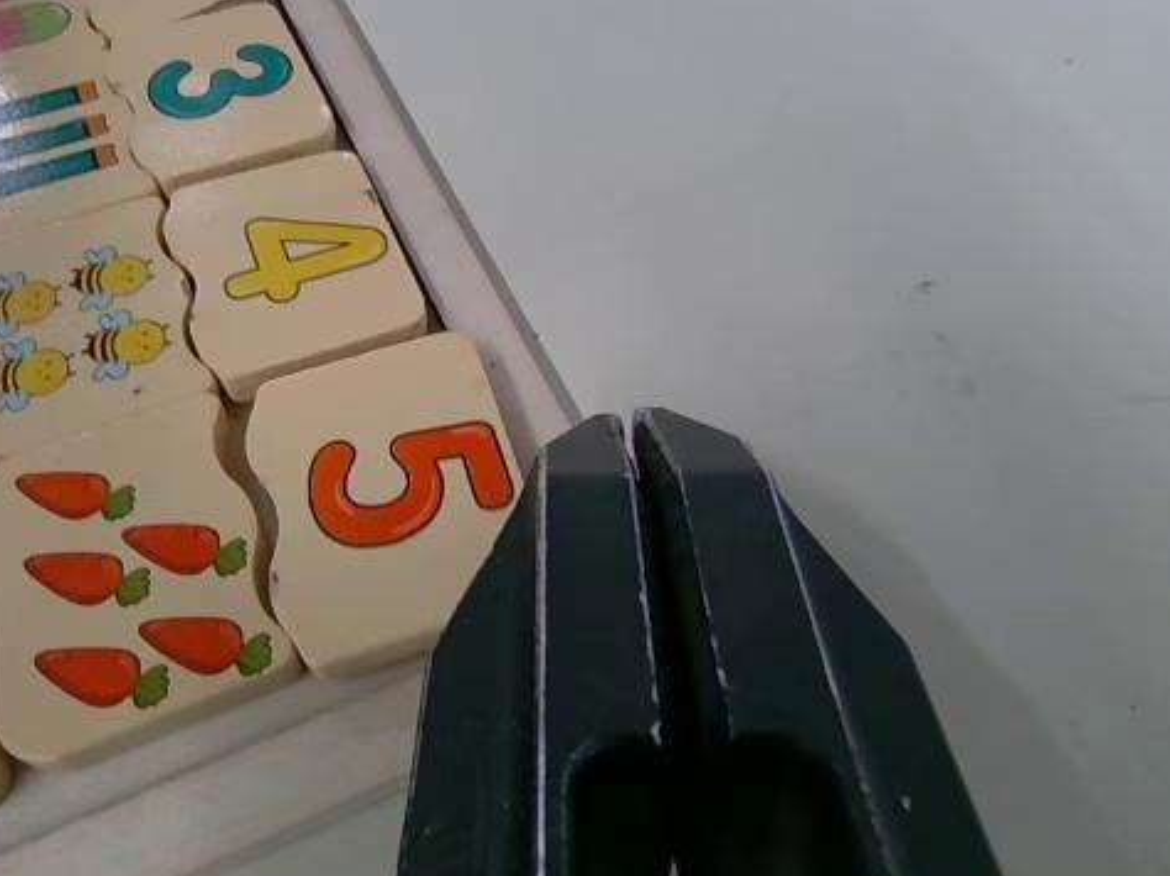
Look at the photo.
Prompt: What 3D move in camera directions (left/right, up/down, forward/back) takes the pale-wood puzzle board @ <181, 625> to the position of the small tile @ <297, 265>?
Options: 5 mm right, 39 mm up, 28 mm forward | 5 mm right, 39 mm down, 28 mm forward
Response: 5 mm right, 39 mm up, 28 mm forward

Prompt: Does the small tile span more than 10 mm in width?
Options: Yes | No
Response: Yes

